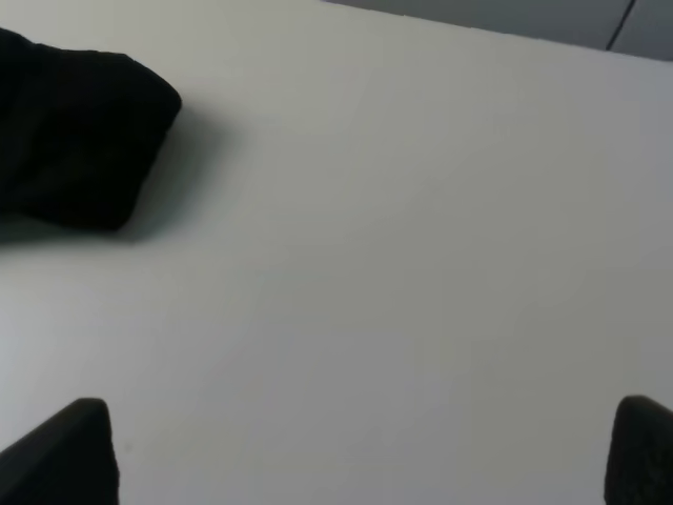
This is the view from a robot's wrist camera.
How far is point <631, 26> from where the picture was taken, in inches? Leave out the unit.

26.0

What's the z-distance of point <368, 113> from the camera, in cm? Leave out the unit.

54.8

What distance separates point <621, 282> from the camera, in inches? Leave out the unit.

18.7

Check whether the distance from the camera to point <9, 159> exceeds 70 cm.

no

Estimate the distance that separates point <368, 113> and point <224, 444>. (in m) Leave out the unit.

0.294

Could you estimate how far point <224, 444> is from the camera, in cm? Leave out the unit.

41.5

